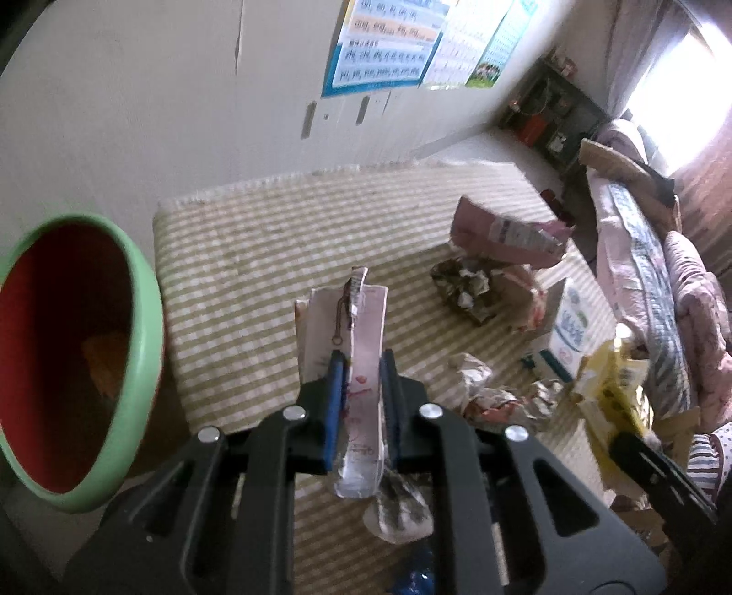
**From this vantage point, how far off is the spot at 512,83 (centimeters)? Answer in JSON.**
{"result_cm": 126.4}

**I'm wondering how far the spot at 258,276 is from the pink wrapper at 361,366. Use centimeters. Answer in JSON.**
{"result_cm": 12.0}

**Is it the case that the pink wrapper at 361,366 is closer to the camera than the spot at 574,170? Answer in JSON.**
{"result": true}

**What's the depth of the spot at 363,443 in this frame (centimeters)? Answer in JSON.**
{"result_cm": 10.1}

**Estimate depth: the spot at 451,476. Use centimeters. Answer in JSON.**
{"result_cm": 5.3}

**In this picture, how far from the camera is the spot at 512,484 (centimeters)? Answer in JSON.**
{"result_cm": 5.1}

